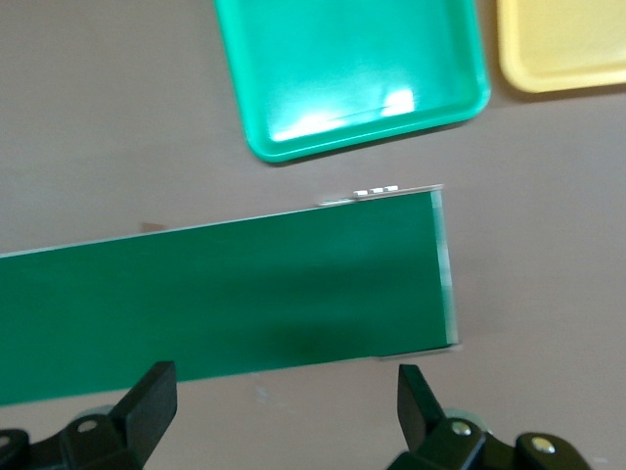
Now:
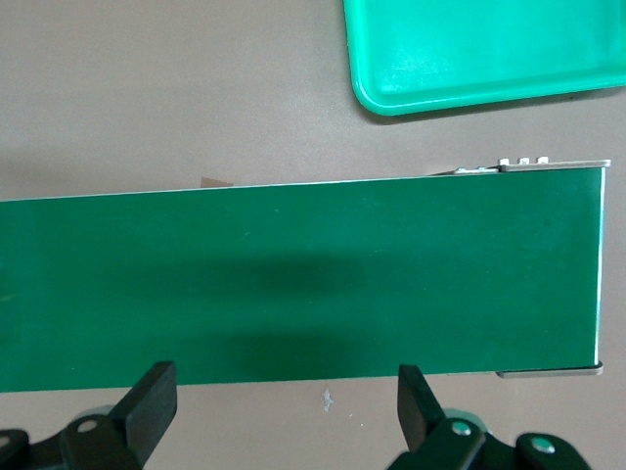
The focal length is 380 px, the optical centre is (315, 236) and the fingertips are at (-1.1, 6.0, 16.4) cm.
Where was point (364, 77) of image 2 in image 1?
[255, 133]
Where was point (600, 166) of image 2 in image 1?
[436, 189]
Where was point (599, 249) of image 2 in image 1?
[441, 252]
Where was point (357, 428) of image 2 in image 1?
[288, 415]
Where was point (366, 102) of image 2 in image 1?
[258, 153]
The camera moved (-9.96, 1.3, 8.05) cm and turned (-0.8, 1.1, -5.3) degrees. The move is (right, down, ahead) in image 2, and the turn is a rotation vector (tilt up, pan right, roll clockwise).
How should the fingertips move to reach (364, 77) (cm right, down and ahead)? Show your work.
In image 1: (255, 133)
Lens distortion: small
Corrected for the turn = (255, 133) rotated by (0.8, -1.1, 5.3) degrees = (257, 121)
Shift in x = 257 − 364 = -107 px
Pixels from centre = 257 − 315 = -58 px
Depth = (focal length × move right − pixels from centre × move ahead) ÷ shift = (380 × (-9.96) − (-58) × 8.05) ÷ (-107) = (-3784.8 − (-466.9)) ÷ (-107) = -3317.9 ÷ (-107) = 31.0 cm
Right of the camera = (x − centre x) × depth ÷ focal length = (364 − 315) × 31.0 ÷ 380 = 4.0 cm
Down from the camera = (y − centre y) × depth ÷ focal length = (77 − 236) × 31.0 ÷ 380 = -13.0 cm
Offset = (right, down, depth) − fingertips = (4.0, -13.0, 31.0) − (-1.1, 6.0, 16.4) = (5.1, -19.0, 14.6) cm
Would the fingertips close on that exact spot? no
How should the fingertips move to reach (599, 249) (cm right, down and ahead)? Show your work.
In image 1: (441, 252)
Lens distortion: small
Corrected for the turn = (441, 252) rotated by (0.8, -1.1, 5.3) degrees = (431, 258)
Shift in x = 431 − 599 = -168 px
Pixels from centre = 431 − 315 = 116 px
Depth = (focal length × move right − pixels from centre × move ahead) ÷ shift = (380 × (-9.96) − 116 × 8.05) ÷ (-168) = (-3784.8 − 933.8) ÷ (-168) = -4718.6 ÷ (-168) = 28.1 cm
Right of the camera ≈ 21.3 cm
Down from the camera ≈ 0.9 cm
Offset = (right, down, depth) − fingertips = (21.3, 0.9, 28.1) − (-1.1, 6.0, 16.4) = (22.4, -5.1, 11.7) cm
Would the fingertips close on that exact spot? no
